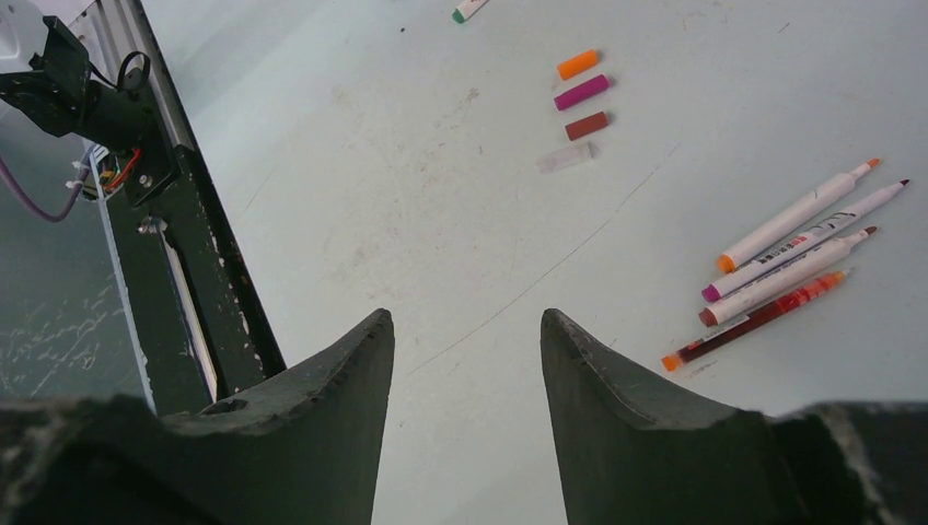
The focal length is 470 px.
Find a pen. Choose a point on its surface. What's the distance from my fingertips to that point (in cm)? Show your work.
Where the fingertips would meet: at (465, 320), depth ≈ 14.9 cm
Pen: at (826, 283), depth ≈ 27.5 cm
Ahead = object depth − fingertip depth = 27.5 − 14.9 = 12.6 cm
Right of the fingertips ≈ 21.2 cm
Down from the fingertips ≈ -0.6 cm
Distance = √(ahead² + right² + down²) = √(12.6² + 21.2² + (-0.6)²) = 24.7 cm
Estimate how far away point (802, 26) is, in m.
0.327
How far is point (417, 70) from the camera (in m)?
0.440
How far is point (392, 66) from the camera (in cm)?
45.3
